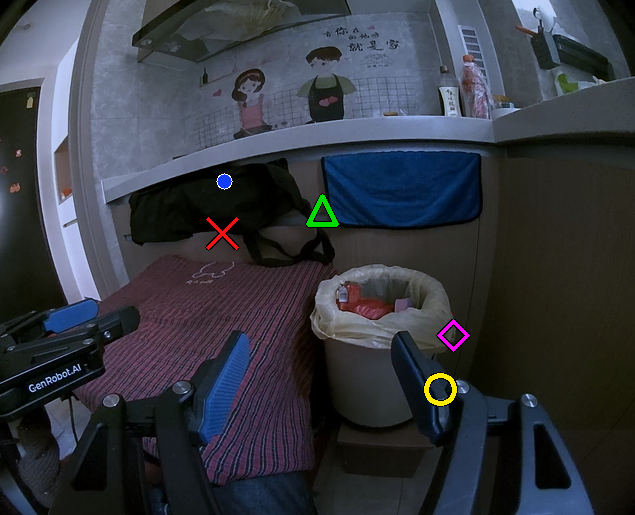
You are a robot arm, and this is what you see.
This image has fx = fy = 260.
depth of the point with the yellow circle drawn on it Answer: 71 millimeters.
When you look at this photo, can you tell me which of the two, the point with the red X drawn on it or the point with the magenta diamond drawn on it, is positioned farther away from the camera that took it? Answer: The point with the red X drawn on it.
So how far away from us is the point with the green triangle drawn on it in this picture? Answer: 610 millimeters.
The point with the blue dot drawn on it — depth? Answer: 637 millimeters.
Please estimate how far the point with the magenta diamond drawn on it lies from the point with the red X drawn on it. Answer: 634 millimeters.
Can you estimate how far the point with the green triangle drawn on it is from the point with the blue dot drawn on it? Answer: 273 millimeters.
